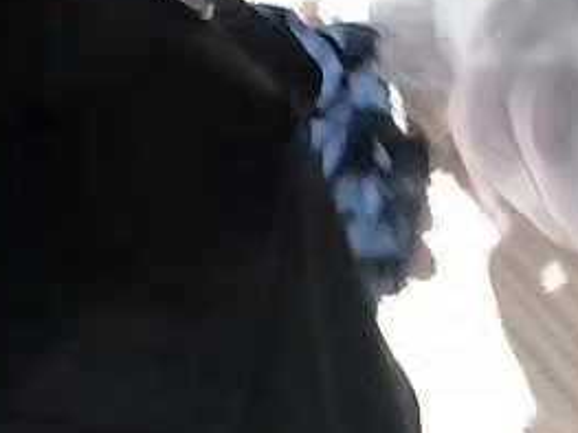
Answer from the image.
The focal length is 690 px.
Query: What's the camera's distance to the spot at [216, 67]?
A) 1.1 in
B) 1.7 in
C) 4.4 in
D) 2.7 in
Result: C) 4.4 in
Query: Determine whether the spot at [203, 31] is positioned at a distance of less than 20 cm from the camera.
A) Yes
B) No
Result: A) Yes
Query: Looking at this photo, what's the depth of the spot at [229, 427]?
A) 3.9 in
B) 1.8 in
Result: A) 3.9 in
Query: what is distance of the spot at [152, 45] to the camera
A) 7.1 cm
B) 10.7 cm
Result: B) 10.7 cm
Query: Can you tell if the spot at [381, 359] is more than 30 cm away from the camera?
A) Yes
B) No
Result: B) No
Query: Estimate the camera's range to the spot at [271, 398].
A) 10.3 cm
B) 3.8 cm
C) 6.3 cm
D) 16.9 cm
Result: A) 10.3 cm
